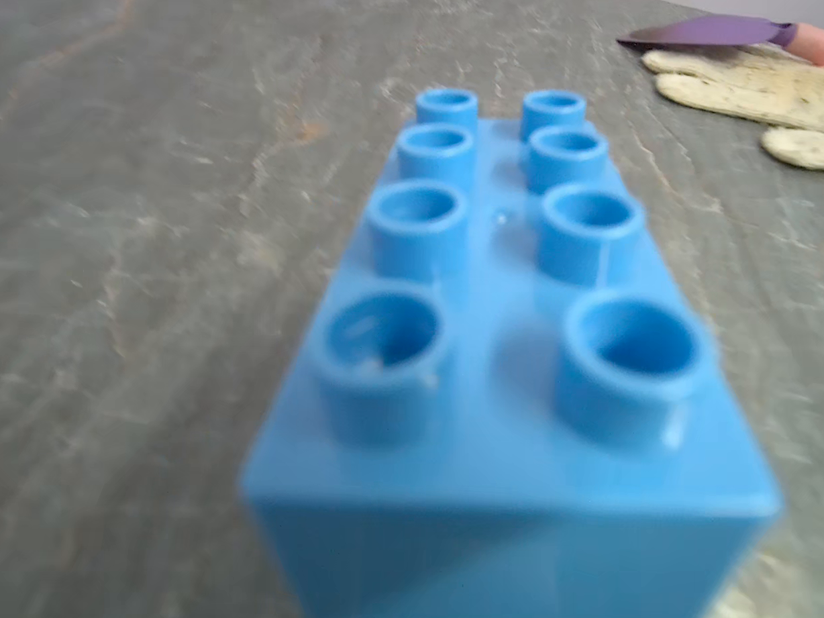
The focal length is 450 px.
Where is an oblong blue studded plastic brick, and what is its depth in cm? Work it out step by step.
Position in the image: (444, 106)
Endpoints: (415, 101), (477, 113)
Size in the image = √((477 - 415)² + (113 - 101)²) = 63 px
Actual size ≈ 1.3 cm
Depth = focal length · actual size / size in the image = 450 · 1.3 / 63 = 9.3 cm
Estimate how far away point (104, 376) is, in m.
0.13
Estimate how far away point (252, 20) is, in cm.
29.1
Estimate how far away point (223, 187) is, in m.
0.19
